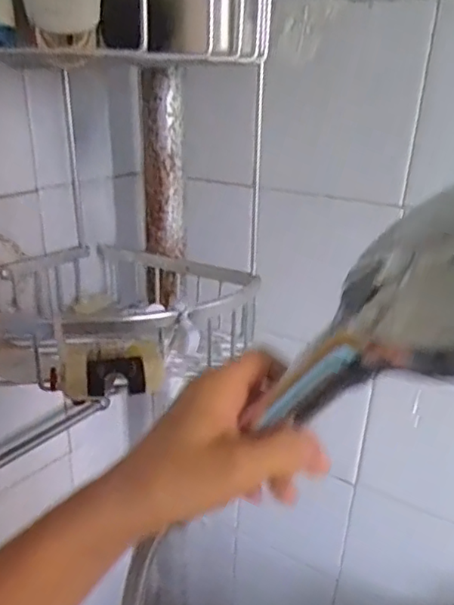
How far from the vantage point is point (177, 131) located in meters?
0.57

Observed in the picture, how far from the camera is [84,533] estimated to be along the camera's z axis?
262mm

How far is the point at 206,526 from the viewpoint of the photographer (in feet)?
2.50

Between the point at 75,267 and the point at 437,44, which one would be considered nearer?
the point at 437,44

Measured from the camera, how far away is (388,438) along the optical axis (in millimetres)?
602

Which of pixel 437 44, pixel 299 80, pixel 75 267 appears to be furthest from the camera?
pixel 75 267

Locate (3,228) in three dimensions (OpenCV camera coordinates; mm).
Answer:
(-203, -64, 544)

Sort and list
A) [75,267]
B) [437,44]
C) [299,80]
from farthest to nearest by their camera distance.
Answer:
[75,267] > [299,80] > [437,44]

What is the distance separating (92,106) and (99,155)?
0.05 meters

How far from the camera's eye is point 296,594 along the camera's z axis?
73.8 centimetres

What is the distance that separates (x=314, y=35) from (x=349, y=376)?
370mm

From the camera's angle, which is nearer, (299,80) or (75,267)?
(299,80)

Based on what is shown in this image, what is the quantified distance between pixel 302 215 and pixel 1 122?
10.93 inches

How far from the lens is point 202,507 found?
26.9 cm

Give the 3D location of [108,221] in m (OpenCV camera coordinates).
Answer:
(-0.128, -0.082, 0.649)

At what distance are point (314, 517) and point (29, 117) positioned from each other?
1.711 feet

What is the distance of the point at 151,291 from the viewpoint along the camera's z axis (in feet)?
2.02

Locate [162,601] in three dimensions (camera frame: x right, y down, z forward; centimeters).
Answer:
(-9.1, 41.8, 76.5)

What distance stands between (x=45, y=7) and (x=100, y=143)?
0.23 meters

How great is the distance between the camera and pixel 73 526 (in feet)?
0.87

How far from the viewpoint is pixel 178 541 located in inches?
29.40

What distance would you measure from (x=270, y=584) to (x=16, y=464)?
40.2cm
